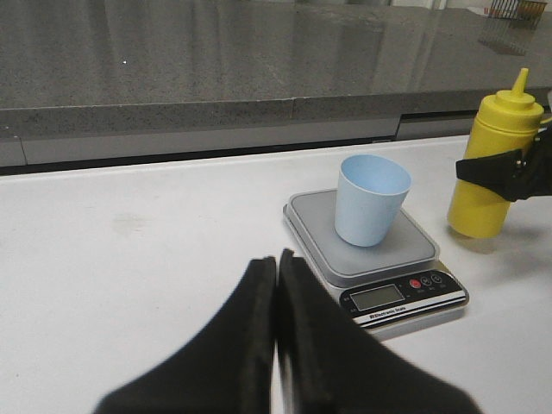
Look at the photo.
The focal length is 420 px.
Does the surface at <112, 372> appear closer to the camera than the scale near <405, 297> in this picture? Yes
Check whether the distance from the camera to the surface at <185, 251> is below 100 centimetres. Yes
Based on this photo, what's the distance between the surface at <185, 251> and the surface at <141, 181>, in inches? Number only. 6
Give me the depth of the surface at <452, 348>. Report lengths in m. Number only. 0.42
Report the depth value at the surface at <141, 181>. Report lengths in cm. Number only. 59
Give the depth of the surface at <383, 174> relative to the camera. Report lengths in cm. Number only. 47
